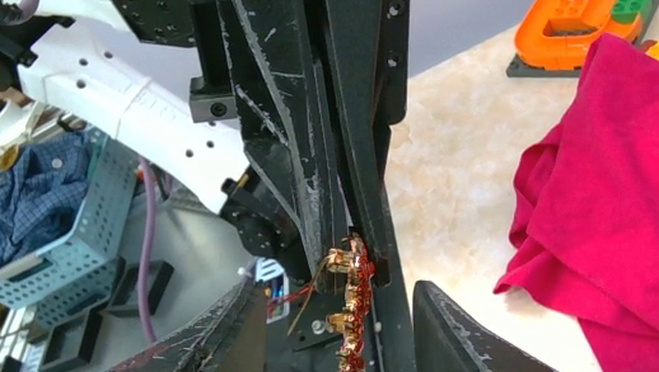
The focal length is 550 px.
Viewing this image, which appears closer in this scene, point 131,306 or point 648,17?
point 648,17

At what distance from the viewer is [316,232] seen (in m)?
0.141

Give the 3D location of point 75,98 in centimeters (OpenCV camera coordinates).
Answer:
(-20.7, -7.1, 46.0)

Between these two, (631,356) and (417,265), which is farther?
(417,265)

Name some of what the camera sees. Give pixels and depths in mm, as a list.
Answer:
- brooch (350, 326): 128 mm

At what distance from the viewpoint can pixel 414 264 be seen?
52.2 cm

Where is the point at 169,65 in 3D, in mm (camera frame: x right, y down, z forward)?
(-214, -162, 758)

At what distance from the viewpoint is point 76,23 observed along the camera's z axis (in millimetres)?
466

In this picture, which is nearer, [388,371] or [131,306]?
[388,371]

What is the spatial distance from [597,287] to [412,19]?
0.461 m

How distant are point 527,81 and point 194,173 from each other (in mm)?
372

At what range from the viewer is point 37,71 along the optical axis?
446 mm

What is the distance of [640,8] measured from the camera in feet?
1.797

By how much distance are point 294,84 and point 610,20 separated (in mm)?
534

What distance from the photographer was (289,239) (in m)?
0.488

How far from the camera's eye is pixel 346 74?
0.145 metres

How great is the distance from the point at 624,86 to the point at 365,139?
0.386 meters

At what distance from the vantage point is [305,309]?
54.1 cm
